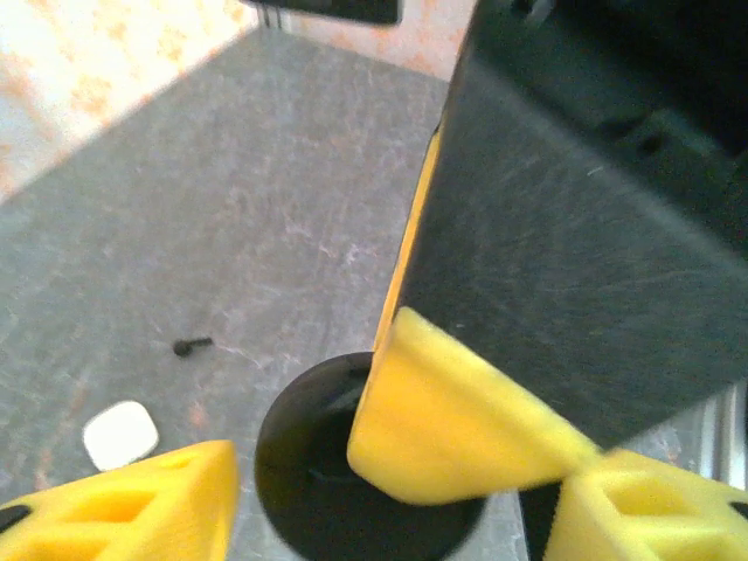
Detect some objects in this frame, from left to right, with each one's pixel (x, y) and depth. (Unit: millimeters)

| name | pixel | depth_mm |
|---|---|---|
| white square object | [123, 434] | 336 |
| yellow sponge | [180, 505] | 68 |
| black screw | [182, 348] | 388 |
| black round bowl | [307, 490] | 90 |
| yellow sponge | [435, 422] | 67 |
| yellow sponge | [629, 506] | 70 |

